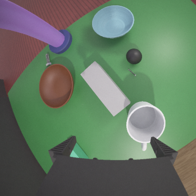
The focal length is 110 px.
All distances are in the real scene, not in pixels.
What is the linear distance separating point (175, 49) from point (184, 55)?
0.118ft

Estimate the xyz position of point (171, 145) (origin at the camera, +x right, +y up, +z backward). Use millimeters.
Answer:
(218, -145, -272)

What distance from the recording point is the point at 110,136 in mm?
326

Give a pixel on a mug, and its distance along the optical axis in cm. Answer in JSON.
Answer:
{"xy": [144, 122], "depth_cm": 29.2}

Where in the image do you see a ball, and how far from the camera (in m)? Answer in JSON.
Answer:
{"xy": [134, 56], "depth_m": 0.257}

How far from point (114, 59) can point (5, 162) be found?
0.594m

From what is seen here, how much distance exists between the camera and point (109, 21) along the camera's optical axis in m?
0.308

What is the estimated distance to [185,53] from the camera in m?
0.249

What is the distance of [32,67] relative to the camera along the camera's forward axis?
0.411 m

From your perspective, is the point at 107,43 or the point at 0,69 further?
the point at 0,69

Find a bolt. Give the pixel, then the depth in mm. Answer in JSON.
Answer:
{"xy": [48, 60], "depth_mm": 367}

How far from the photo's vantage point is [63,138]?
14.86 inches

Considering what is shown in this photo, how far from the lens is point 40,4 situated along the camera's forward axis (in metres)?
1.390

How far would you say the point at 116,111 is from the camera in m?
0.265

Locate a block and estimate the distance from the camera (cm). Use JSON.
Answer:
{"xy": [105, 88], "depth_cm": 27.0}

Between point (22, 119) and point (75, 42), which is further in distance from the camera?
point (22, 119)

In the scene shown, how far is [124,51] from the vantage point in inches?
11.96

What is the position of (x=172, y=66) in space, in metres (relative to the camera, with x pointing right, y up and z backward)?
(0.206, 0.091, -0.265)

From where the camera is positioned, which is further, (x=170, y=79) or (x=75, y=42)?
(x=75, y=42)

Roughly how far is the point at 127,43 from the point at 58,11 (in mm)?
1598

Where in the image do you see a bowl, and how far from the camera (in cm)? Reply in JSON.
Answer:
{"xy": [56, 86], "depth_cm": 36.9}

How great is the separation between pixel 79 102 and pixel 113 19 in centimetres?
28.6
